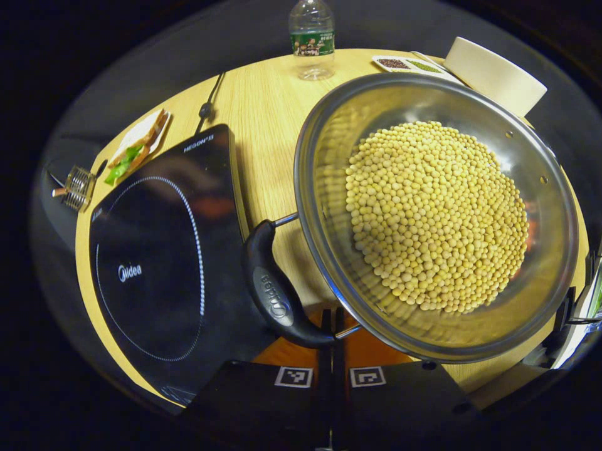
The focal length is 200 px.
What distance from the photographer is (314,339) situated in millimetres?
80

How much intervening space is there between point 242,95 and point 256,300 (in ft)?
0.991

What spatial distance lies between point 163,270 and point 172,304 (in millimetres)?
30

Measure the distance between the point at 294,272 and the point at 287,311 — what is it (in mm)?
70

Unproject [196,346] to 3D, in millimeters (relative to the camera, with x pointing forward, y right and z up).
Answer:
(109, -85, -102)

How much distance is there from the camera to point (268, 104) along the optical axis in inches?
8.32

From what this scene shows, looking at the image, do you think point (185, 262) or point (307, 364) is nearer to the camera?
point (307, 364)

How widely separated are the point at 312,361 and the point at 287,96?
30.0 cm

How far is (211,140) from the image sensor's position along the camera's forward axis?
0.146 metres

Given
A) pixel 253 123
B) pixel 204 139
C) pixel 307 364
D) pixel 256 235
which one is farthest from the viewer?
pixel 253 123

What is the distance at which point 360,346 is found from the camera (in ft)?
0.254

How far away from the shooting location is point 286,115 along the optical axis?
200 millimetres

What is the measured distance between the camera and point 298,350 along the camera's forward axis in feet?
0.263

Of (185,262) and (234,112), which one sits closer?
(185,262)

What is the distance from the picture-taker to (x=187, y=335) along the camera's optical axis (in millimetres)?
113

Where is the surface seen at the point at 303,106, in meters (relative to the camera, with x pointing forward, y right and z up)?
(0.202, -0.003, 0.165)

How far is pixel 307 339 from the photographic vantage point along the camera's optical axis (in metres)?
0.080

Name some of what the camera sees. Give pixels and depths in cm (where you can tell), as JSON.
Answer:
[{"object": "cable", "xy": [208, 104]}, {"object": "water bottle", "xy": [311, 37]}, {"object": "steel pot", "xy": [431, 213]}, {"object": "black induction cooktop", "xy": [162, 263], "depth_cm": 12.9}, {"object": "plate", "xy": [166, 128]}, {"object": "wooden table", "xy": [261, 119], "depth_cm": 20.4}]
